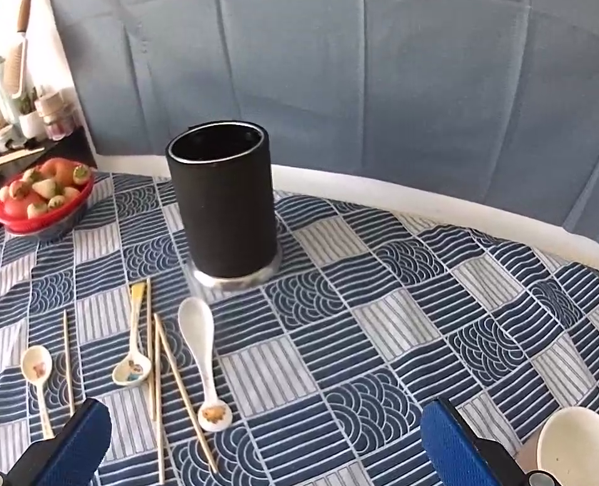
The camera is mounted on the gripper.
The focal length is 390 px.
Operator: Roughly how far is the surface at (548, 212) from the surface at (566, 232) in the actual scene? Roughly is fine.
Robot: 5 centimeters
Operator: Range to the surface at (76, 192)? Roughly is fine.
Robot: 51 centimeters
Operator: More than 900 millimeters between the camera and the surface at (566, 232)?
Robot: No
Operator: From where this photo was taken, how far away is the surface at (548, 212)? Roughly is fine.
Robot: 50 centimeters
